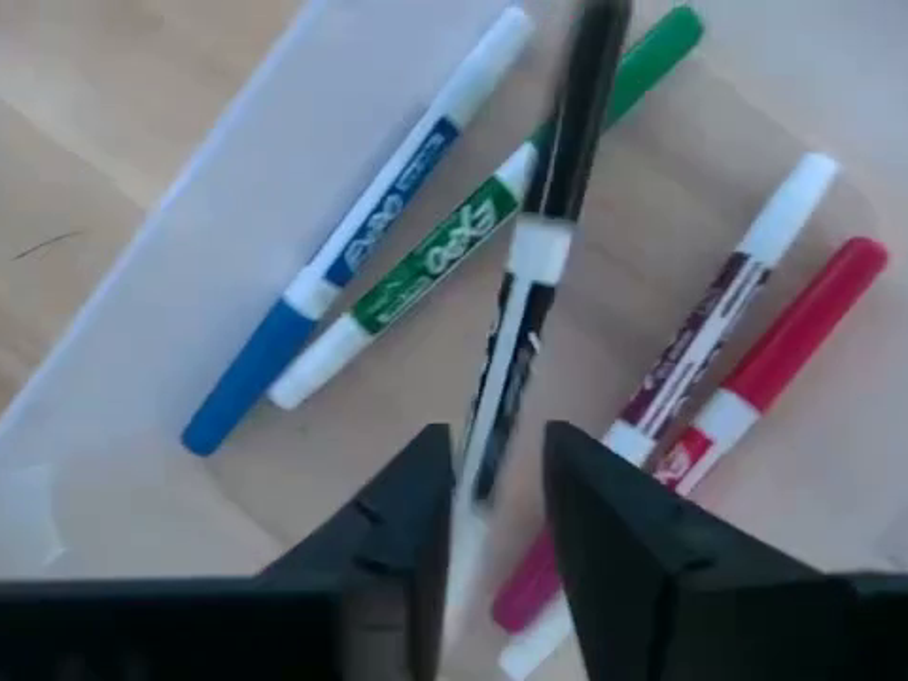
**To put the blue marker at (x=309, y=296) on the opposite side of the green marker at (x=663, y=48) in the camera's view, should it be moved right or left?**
right

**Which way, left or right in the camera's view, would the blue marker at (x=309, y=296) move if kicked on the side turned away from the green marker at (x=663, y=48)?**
right

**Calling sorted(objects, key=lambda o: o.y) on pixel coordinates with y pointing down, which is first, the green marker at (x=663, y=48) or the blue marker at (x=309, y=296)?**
the green marker

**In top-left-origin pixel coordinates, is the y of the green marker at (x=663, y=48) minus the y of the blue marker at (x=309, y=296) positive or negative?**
negative

